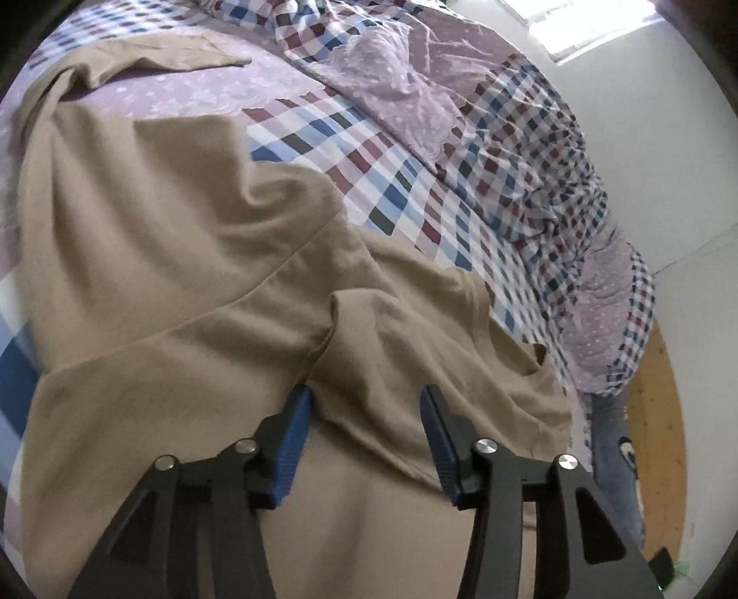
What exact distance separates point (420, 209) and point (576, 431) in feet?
1.962

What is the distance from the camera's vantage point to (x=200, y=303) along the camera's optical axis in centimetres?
10.0

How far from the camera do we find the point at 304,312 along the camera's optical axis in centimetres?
13.5

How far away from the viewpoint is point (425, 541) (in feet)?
0.395

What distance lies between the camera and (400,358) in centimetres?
14.9

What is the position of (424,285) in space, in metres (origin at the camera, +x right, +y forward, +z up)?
(0.047, 0.211, 0.026)

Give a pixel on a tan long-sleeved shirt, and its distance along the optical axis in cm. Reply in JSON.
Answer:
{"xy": [185, 258], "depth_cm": 10.2}

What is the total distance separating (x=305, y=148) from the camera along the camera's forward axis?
0.199m

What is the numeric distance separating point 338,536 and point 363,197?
233 mm

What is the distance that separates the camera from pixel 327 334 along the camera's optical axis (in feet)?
0.447

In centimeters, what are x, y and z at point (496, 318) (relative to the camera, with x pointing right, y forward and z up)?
(15.1, 29.6, 0.2)

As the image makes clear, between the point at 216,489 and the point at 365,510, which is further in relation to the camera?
the point at 365,510

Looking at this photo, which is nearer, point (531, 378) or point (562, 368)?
point (531, 378)

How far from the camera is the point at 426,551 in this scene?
0.386 ft

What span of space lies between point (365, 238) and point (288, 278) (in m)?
0.079

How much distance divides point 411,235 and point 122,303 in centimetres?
22.7

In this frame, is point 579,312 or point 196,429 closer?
point 196,429

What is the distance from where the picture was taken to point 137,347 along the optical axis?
0.077 meters
